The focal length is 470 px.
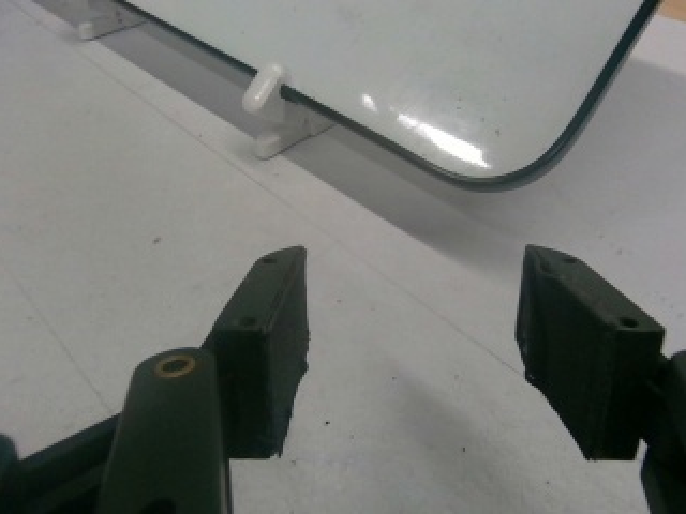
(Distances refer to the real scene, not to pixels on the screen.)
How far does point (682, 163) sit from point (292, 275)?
0.678 ft

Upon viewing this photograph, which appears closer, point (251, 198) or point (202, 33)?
point (251, 198)

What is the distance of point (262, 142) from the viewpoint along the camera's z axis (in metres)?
0.209

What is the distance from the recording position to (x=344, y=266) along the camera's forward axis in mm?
171

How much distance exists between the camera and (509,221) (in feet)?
0.601

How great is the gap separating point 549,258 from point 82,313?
14.9cm

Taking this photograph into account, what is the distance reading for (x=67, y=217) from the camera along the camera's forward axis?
19.3 cm

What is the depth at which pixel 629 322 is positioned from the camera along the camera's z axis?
2.69 inches

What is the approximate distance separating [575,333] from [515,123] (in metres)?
0.093

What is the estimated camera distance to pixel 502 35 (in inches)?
6.04

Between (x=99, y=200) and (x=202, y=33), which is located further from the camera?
(x=202, y=33)

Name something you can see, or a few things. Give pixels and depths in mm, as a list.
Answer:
- whiteboard [399,54]: 171 mm

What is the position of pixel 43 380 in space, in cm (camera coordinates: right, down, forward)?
(-9.1, 3.8, 14.8)

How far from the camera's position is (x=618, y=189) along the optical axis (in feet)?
0.635

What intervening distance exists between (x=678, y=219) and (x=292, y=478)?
177mm

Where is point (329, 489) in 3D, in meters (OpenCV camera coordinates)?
(-0.004, 0.062, 0.123)

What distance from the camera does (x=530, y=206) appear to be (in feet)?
0.618

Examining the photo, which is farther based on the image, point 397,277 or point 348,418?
point 397,277
